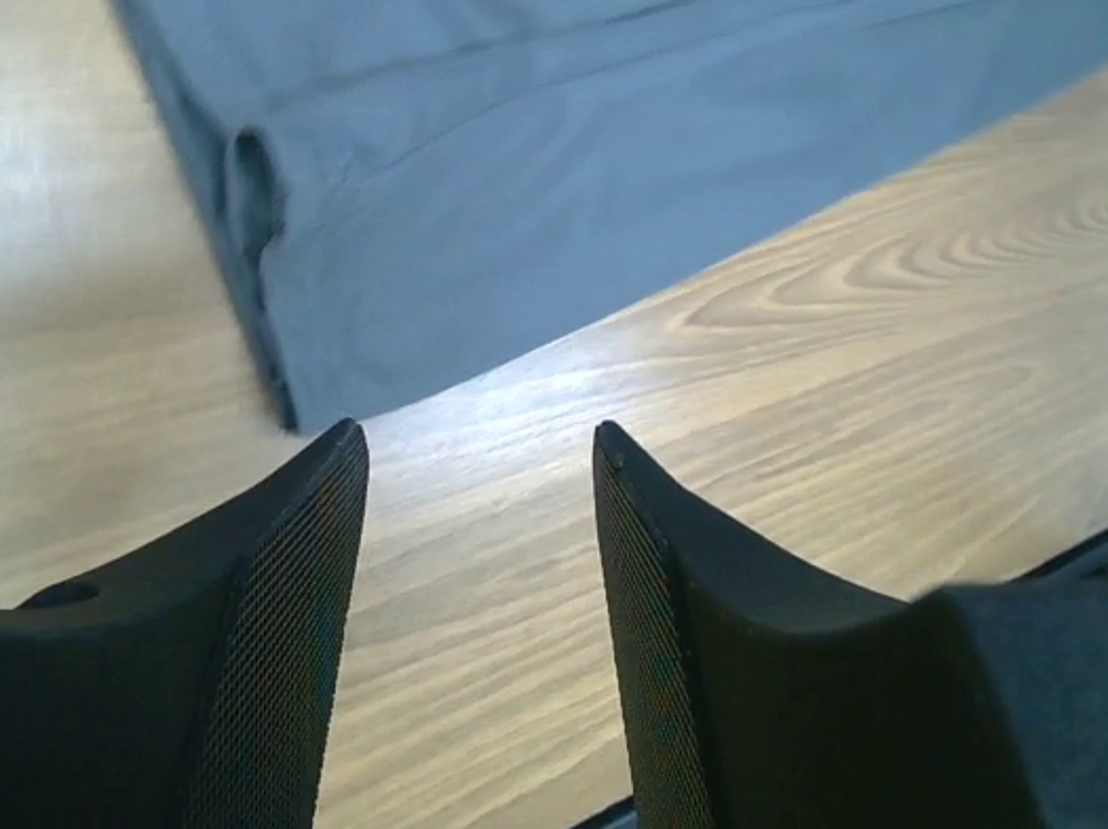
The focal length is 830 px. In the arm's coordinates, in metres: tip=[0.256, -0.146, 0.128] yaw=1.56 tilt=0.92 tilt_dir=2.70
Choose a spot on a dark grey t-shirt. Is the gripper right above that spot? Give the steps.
Dark grey t-shirt: at (492, 74)
Going straight down, the gripper lands at: (311, 374)
Error right in the image ≈ 0.058 m
Error up in the image ≈ 0.093 m
Image right, in the arm's axes = (cos(yaw), sin(yaw)) = (cos(1.56), sin(1.56)) = (0.011, 1.000)
Image up, in the arm's axes = (-sin(yaw), cos(yaw)) = (-1.000, 0.011)
Move = error right × image right + error up × image up = 0.058 × (0.011, 1.000) + 0.093 × (-1.000, 0.011) = (-0.092, 0.059) m
New position = tip + move = (0.256, -0.146) + (-0.092, 0.059) = (0.164, -0.087) m
Distance to move = √((-0.092)² + 0.059²) = 0.109 m
Lined up (within 0.02 m)? 0.109 ≥ 0.02, so no
